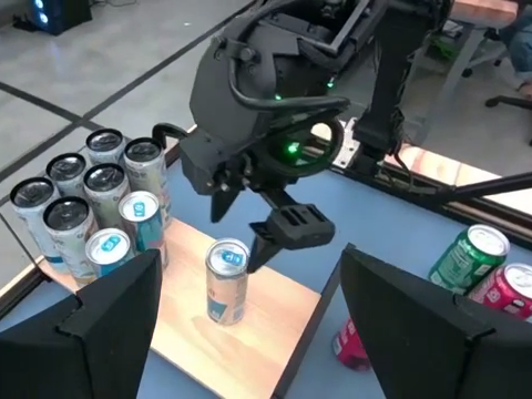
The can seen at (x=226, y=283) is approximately 0.048 metres in width.
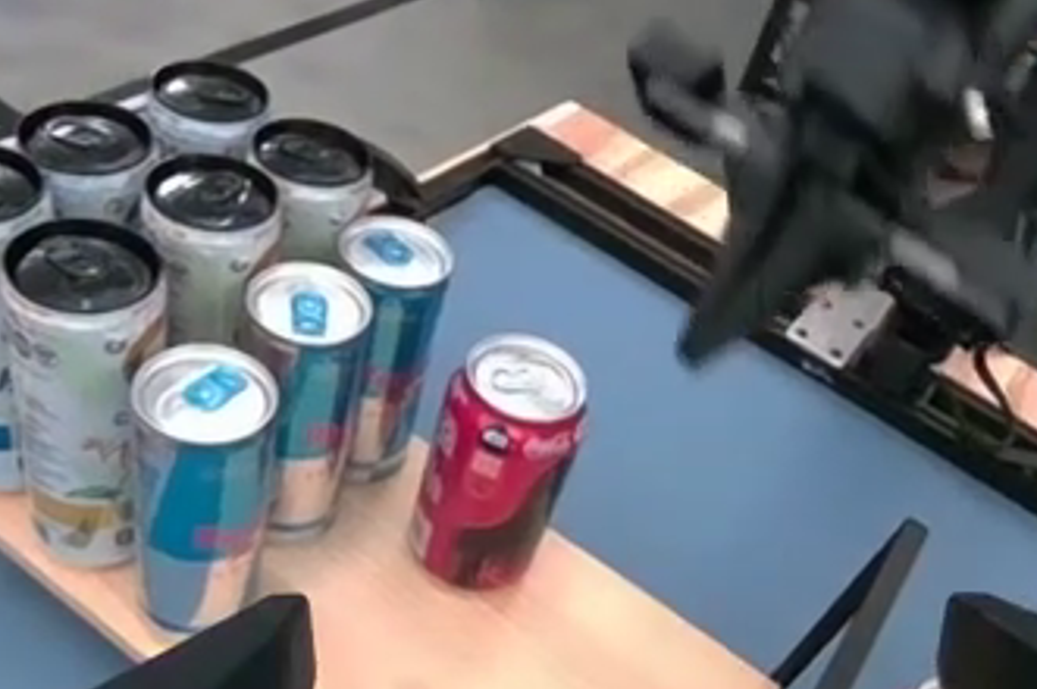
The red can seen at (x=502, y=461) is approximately 0.062 metres in width.
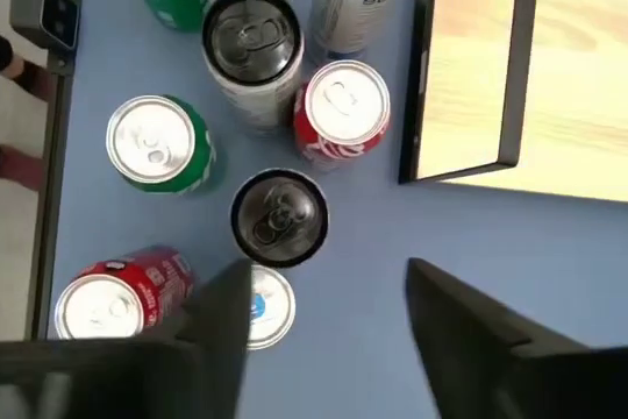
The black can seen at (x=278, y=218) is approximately 0.052 metres in width.
